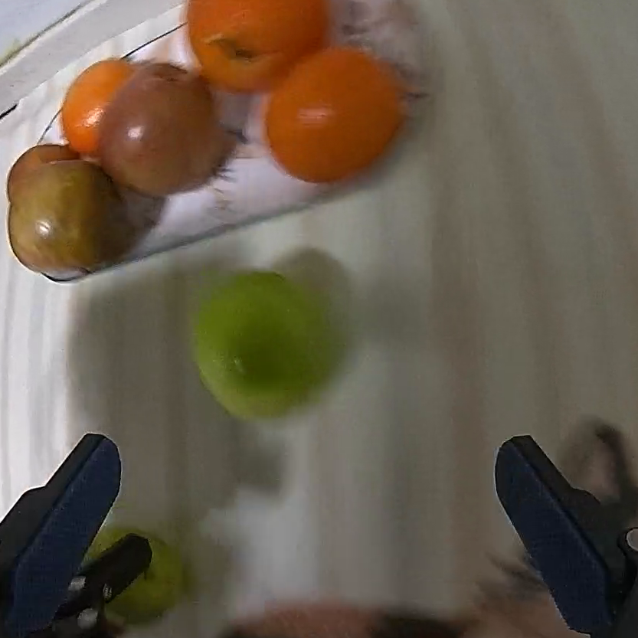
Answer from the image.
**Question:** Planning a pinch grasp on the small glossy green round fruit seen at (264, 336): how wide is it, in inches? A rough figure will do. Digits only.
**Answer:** 2

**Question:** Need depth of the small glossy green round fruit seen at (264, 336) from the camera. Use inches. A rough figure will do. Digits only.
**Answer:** 7

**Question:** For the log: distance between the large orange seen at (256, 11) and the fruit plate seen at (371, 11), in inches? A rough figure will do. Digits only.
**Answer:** 3

